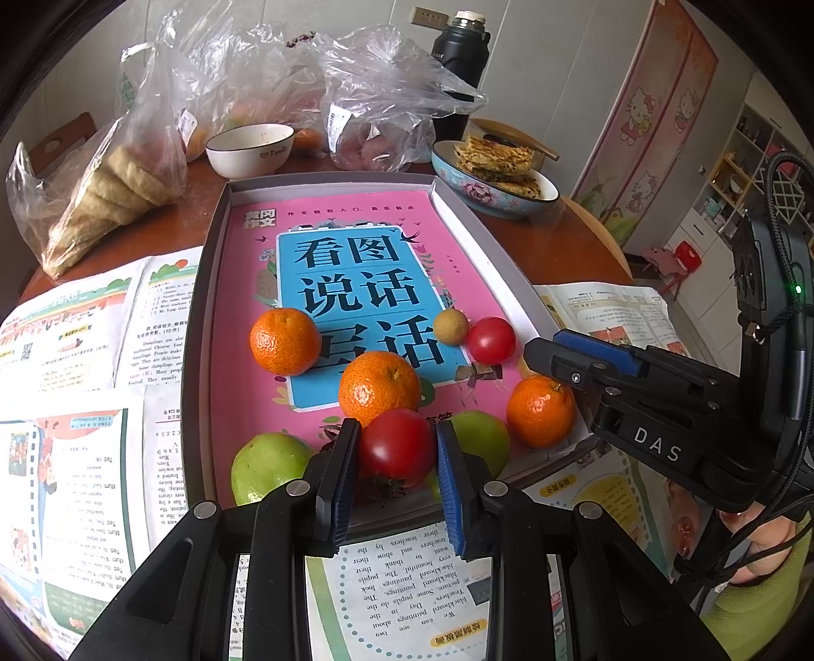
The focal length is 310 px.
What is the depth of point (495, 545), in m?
0.064
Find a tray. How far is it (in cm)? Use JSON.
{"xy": [233, 400], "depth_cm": 15.6}
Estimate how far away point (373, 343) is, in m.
0.198
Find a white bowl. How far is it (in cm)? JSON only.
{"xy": [253, 150], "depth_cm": 26.3}
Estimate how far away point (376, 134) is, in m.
0.315
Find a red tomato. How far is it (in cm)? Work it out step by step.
Location: (490, 340)
Edges: (465, 340), (516, 340)
Size in the image = 516 − 465 = 51 px
True size ≈ 3.3 cm
Depth = focal length × true size ÷ size in the image = 310 × 3.3 ÷ 51 = 20.1 cm
